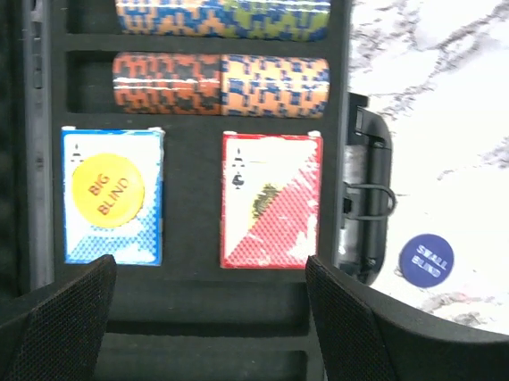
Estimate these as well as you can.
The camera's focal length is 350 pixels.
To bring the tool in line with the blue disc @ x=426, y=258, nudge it right.
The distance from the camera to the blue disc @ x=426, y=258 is 305 mm.
